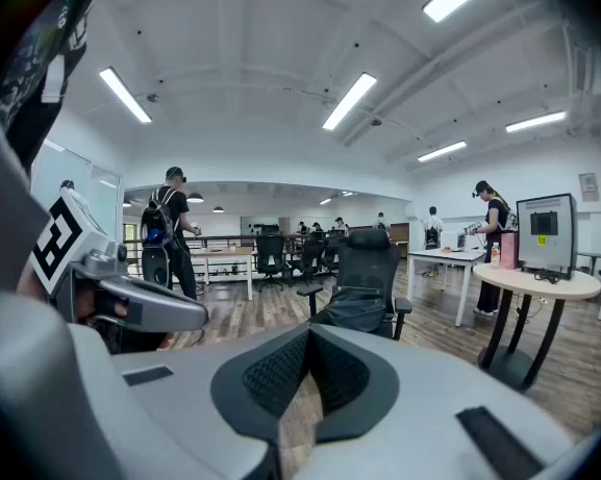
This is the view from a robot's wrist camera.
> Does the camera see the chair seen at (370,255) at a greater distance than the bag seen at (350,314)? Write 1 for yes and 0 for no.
1
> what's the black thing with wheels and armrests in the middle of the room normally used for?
sitting at a desk
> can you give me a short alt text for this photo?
gripper's view of people working in a bright, open room
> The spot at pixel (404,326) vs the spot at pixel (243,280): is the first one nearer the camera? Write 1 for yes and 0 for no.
1
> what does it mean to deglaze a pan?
adding liquid to loosen the browned bits
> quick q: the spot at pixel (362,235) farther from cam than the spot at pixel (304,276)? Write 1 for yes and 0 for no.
0
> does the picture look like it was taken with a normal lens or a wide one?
it looks like a very wide fisheye lens, with curved lines and dark corners.
